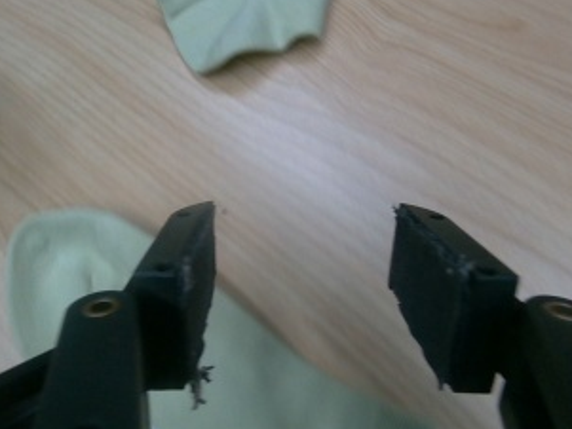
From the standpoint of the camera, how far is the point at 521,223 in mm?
171

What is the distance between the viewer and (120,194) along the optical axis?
0.603 ft

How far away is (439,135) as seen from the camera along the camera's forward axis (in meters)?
0.186

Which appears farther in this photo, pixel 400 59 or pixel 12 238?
pixel 400 59

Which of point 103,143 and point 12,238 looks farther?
point 103,143

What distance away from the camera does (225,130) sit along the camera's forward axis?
19.3 centimetres

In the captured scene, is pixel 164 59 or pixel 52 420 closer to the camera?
pixel 52 420

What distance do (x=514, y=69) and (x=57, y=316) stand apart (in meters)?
0.228

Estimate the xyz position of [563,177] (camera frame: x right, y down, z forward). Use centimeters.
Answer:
(11.5, -1.5, 17.7)

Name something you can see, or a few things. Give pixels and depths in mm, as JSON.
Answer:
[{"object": "sock", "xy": [71, 266], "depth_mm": 165}]

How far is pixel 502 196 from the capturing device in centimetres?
17.5

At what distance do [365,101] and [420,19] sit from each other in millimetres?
57

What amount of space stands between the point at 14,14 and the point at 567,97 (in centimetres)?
29.1

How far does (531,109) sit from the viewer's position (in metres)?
0.189

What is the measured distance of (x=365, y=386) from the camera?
151 millimetres

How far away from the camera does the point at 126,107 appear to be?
20.0 cm

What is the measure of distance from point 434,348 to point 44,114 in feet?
0.680

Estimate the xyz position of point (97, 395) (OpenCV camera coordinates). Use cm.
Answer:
(-2.4, 2.3, 5.0)
